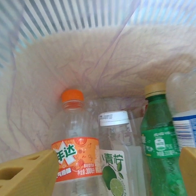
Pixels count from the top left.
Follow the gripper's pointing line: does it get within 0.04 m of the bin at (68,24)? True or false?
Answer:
false
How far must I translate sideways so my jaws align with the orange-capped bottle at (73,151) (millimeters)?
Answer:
48 mm to the left
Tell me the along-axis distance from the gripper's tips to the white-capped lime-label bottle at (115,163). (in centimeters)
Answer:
7.5 cm
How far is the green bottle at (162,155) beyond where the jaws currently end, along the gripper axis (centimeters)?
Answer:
6.8 cm
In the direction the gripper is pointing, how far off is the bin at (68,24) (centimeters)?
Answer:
6.4 cm
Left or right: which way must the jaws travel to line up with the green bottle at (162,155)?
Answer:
right
